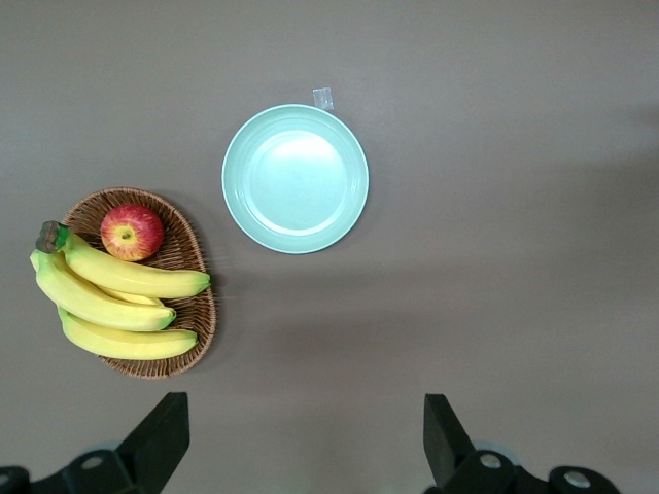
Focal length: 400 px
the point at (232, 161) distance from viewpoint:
0.538 m.
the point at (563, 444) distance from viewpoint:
0.615 m.
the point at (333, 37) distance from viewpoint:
0.525 m.
